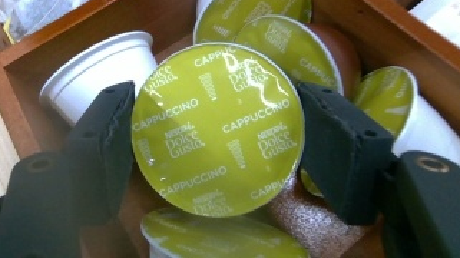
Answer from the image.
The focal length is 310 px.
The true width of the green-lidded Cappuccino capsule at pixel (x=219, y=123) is 47 mm.
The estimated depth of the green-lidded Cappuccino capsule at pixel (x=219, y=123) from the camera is 85 mm.
